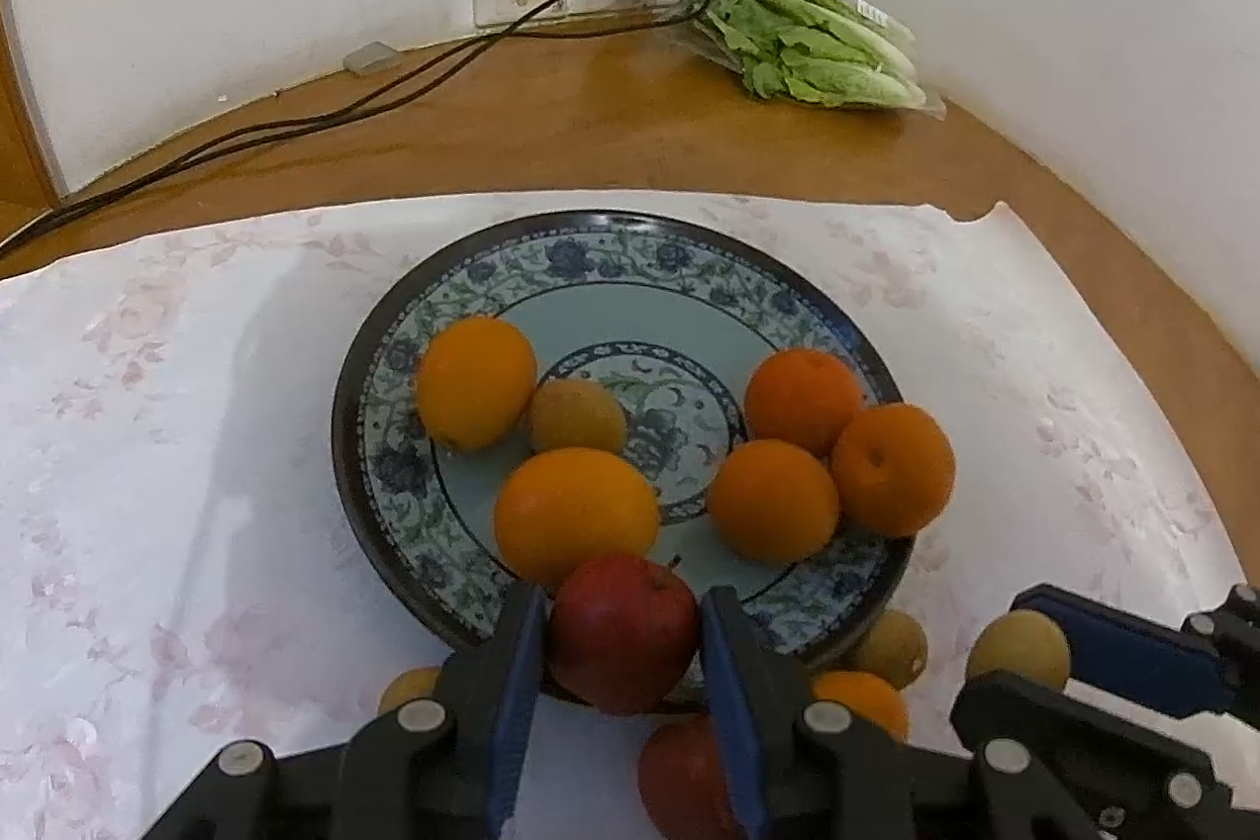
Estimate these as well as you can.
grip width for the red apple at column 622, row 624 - 1 inch.
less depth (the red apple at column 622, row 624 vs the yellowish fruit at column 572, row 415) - The red apple.
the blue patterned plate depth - 8 inches.
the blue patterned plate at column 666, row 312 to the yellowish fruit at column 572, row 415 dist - 3 inches.
